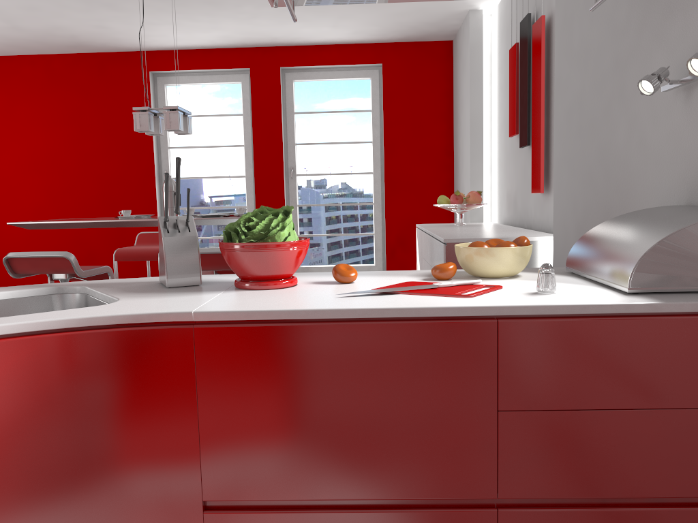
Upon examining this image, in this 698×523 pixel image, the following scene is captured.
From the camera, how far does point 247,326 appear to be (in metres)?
1.20

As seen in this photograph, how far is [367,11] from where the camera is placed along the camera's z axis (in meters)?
4.88

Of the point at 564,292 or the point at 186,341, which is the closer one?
the point at 186,341

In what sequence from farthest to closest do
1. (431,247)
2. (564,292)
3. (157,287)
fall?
(431,247), (157,287), (564,292)

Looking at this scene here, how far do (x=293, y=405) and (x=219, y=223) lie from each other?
2.77 meters

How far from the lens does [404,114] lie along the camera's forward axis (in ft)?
19.5

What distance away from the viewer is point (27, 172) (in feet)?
20.1

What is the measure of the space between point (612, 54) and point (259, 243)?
146 centimetres

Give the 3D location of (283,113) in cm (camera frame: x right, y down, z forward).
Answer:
(-66, -149, 607)

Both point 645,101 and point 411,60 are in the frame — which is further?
point 411,60

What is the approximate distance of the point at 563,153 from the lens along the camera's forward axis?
2.62 m

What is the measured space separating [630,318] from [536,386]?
22cm

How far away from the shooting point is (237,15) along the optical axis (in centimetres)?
490

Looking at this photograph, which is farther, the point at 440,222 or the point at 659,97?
the point at 440,222

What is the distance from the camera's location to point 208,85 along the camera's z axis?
610 centimetres

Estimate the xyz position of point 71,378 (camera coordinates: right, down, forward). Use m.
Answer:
(-0.54, 0.23, 1.17)

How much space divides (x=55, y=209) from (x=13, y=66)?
1.46 metres

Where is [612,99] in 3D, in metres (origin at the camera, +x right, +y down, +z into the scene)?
(0.91, -0.56, 2.09)

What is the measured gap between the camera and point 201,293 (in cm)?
143

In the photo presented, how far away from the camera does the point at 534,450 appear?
1.21 m

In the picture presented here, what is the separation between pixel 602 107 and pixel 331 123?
4.16 metres

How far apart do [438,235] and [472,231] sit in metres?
0.34

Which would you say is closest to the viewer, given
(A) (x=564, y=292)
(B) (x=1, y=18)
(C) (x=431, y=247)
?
(A) (x=564, y=292)
